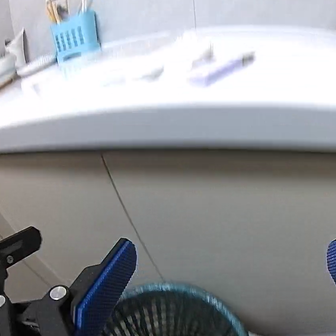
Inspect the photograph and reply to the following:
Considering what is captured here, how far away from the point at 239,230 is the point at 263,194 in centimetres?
6.9

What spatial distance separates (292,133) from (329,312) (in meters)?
0.490

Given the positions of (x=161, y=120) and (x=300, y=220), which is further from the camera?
(x=300, y=220)

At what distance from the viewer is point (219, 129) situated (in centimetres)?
18.6

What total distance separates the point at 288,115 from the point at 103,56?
46.0 centimetres

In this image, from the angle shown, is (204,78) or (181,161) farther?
(181,161)

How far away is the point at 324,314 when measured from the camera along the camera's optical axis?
40.6 centimetres

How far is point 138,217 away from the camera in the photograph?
0.324 metres

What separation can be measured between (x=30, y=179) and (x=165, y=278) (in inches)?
11.58

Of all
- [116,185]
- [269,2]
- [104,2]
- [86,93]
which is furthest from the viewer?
[104,2]

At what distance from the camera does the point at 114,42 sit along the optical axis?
0.713m

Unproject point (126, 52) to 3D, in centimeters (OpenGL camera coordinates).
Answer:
(-9.6, 23.0, -45.9)

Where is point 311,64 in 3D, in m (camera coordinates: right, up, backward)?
(0.155, 0.121, -0.226)

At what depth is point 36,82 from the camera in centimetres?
47.6

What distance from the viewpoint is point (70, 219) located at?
0.389 metres

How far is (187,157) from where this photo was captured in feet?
0.770

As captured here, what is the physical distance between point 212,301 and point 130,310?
0.164m

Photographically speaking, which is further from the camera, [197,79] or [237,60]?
[237,60]

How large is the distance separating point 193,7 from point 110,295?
0.704 meters

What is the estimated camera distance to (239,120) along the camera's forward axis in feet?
0.578

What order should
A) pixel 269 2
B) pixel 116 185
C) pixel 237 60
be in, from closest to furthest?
pixel 237 60
pixel 116 185
pixel 269 2

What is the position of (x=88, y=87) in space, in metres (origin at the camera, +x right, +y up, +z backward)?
(-0.105, 0.100, -0.291)

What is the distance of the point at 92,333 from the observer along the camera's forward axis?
0.069 metres
